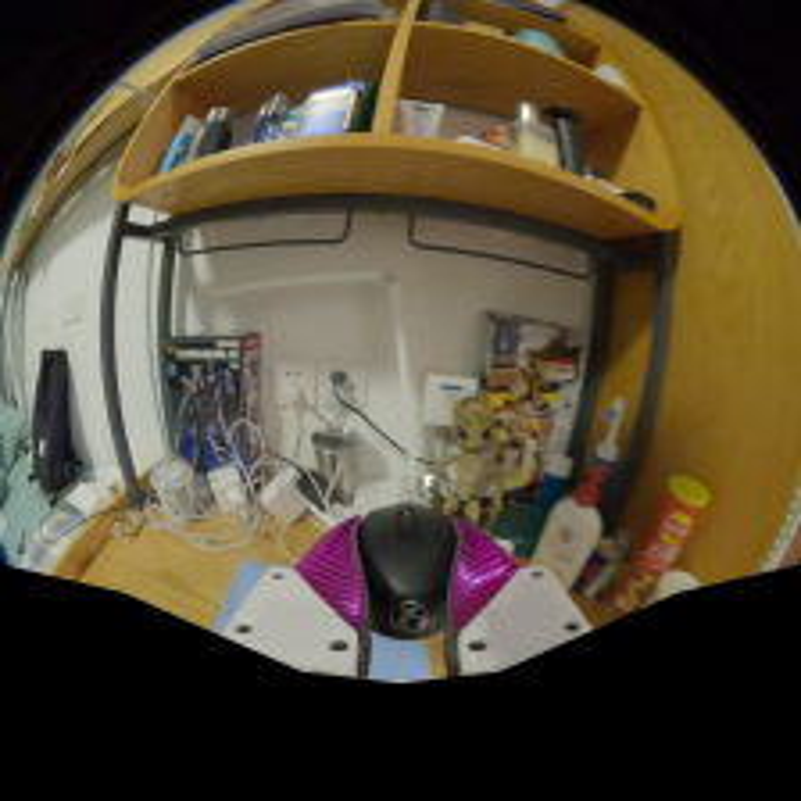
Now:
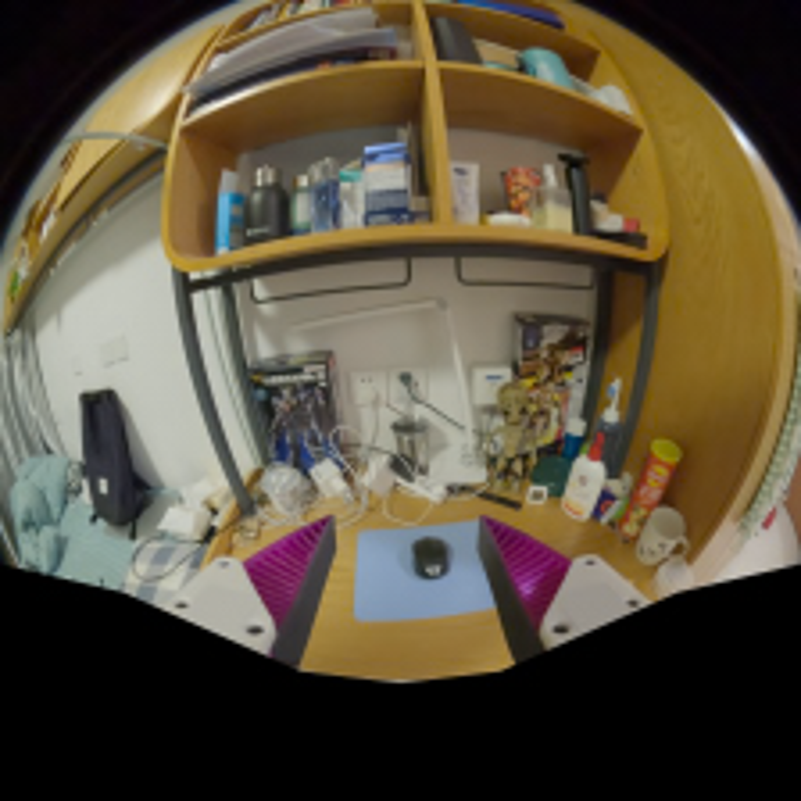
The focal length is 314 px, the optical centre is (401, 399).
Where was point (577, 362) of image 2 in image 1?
[565, 380]
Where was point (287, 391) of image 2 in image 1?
[197, 370]
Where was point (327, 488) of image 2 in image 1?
[222, 498]
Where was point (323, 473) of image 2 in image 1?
[221, 480]
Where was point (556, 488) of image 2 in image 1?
[525, 545]
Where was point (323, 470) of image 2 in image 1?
[223, 476]
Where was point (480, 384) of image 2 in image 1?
[434, 395]
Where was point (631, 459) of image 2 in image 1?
[631, 513]
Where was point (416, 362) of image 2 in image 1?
[356, 361]
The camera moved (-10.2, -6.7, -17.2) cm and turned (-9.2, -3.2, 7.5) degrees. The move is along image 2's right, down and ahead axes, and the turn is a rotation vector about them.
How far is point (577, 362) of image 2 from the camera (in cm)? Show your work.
In image 1: (565, 380)
Lens distortion: too large to triangulate
Estimated depth ≈ 65.0 cm
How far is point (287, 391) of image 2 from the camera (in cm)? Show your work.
In image 1: (197, 370)
Lens distortion: too large to triangulate
Estimated depth ≈ 66.6 cm
